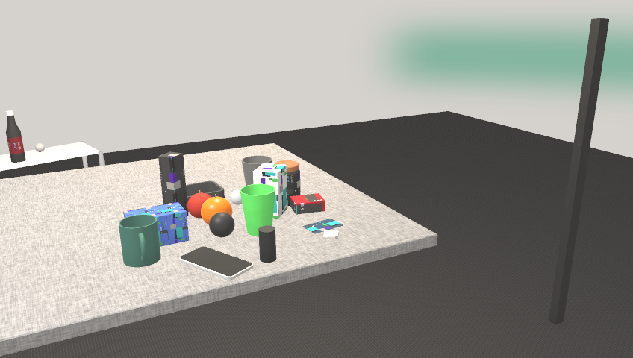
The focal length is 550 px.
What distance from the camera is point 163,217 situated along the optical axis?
1.205m

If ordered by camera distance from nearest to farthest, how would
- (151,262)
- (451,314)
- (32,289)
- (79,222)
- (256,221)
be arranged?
(32,289) → (151,262) → (256,221) → (79,222) → (451,314)

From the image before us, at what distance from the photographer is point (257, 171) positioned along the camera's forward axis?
1.346m

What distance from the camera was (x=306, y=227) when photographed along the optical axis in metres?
1.312

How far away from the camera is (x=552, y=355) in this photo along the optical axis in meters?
2.310

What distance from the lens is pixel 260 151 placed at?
6.519 feet

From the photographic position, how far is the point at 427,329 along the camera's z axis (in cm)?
250.0

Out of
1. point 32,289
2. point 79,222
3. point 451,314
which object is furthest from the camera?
point 451,314

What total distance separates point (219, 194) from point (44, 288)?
511 millimetres

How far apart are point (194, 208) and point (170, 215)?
13.6 centimetres

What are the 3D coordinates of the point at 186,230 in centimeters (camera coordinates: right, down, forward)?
(-29.3, 11.6, 124.0)

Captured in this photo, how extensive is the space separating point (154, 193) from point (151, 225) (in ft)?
1.507

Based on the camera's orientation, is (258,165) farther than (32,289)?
Yes

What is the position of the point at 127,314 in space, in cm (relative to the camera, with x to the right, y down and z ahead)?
(-33.7, 24.1, 97.5)

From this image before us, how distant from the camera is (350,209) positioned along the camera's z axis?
1429 millimetres

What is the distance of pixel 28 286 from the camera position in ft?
3.467

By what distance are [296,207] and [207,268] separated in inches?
13.87

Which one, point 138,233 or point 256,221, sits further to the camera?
point 256,221

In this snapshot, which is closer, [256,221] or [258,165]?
[256,221]

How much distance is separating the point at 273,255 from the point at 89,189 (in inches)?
29.06

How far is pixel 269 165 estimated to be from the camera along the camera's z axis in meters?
1.395

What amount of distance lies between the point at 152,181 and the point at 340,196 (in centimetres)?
58.1

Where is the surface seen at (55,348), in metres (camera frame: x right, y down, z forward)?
(-1.136, 0.739, 2.385)
